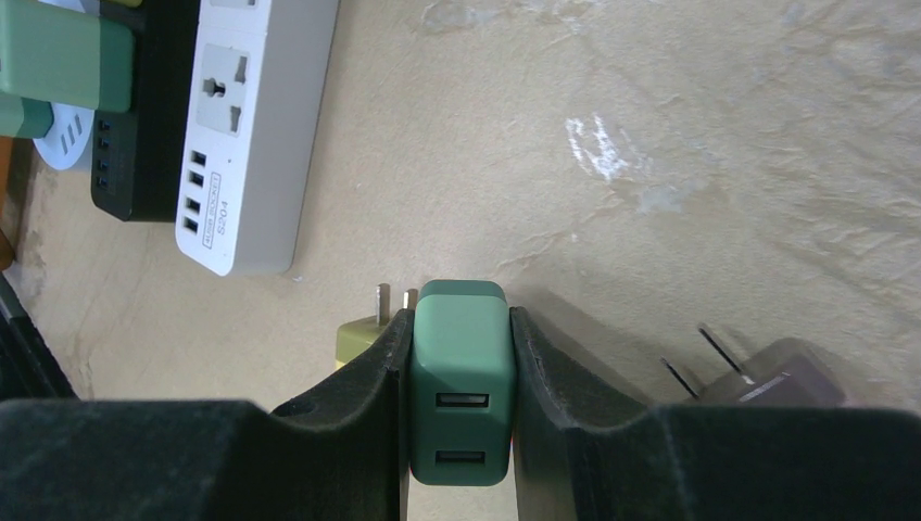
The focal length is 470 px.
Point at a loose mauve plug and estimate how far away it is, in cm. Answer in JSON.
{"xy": [784, 375], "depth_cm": 10.5}
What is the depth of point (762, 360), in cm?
11.7
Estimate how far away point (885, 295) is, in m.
0.115
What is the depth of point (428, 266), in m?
0.186
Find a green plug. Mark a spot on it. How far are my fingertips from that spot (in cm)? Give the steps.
Where the fingertips would meet: pixel (464, 316), depth ≈ 15.0 cm
Green plug: pixel (459, 380), depth ≈ 10.8 cm
Forward = object depth − fingertip depth = 10.8 − 15.0 = -4.2 cm
Right of the fingertips ≈ -0.1 cm
Down from the fingertips ≈ 1.0 cm
Total distance = √(forward² + right² + down²) = √((-4.2)² + (-0.1)² + 1.0²) = 4.3 cm
